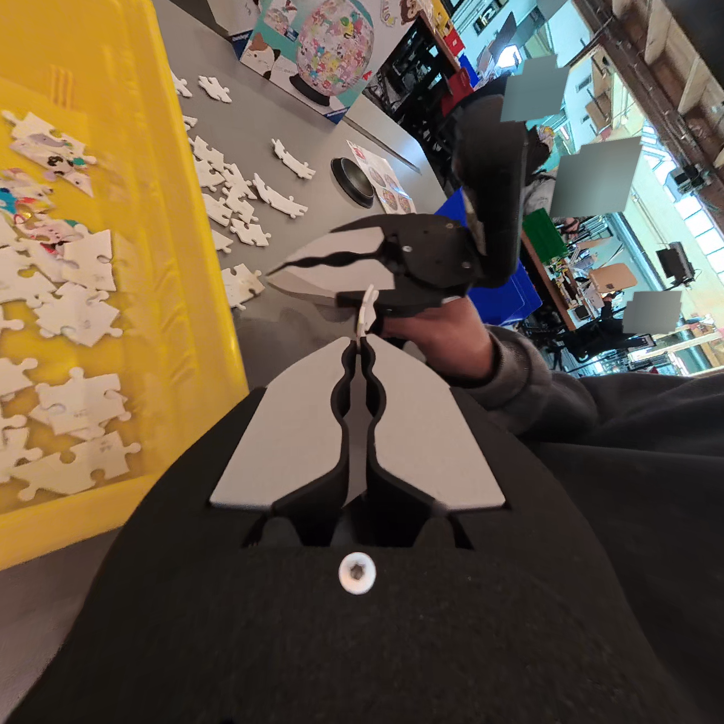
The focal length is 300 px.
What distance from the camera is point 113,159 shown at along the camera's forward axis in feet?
0.619

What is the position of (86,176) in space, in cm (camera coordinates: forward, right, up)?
(20.0, -18.1, 12.2)

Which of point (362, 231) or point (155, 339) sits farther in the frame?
point (362, 231)

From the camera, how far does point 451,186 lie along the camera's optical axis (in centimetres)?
380.1

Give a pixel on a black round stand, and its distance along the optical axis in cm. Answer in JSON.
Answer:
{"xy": [352, 182], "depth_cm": 46.8}

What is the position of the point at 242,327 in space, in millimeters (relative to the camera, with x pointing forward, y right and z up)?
(245, -96, 28)

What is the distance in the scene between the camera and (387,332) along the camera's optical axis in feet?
0.827

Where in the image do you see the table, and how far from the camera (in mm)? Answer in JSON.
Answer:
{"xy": [294, 323], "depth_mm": 286}

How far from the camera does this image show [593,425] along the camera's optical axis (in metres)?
0.335

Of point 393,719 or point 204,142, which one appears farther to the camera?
point 204,142

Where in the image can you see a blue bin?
(505, 290)

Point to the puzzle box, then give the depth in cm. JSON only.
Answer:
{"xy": [313, 51], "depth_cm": 42.3}

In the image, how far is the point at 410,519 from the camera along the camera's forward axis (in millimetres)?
69

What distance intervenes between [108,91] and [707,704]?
47.8 centimetres

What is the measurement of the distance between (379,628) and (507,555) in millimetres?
27

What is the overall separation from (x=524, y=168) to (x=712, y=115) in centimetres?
795.0

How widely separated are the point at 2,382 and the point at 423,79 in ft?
12.691

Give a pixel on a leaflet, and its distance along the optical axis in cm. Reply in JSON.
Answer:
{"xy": [388, 184], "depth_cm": 61.2}

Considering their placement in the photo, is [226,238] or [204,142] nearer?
[226,238]

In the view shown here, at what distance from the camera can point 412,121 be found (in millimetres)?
3129

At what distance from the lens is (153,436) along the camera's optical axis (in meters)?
0.153

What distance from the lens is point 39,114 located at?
198 millimetres
